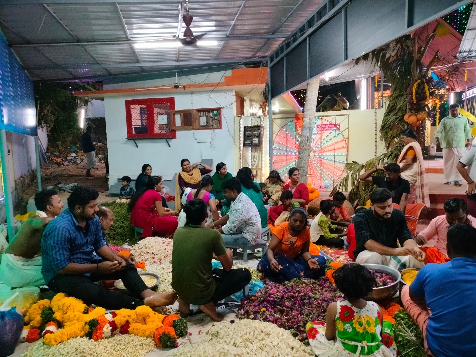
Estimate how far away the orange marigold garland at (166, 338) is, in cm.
310.2
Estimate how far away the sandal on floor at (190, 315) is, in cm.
373.2
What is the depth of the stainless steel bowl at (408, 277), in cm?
365.7
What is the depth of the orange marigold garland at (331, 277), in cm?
420.3
